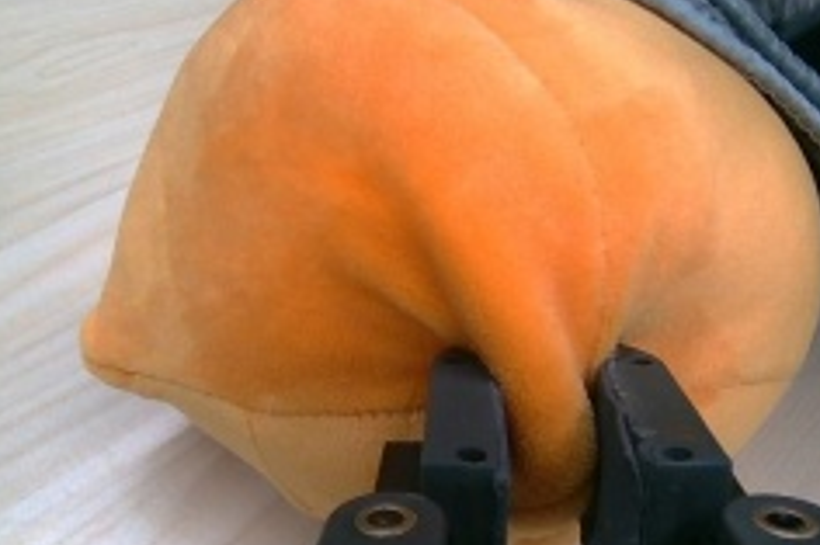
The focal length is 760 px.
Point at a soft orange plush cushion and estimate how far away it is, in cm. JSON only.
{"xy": [463, 164], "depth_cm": 8.9}
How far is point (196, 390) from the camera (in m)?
0.12
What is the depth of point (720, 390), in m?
0.13
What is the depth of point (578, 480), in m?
0.10
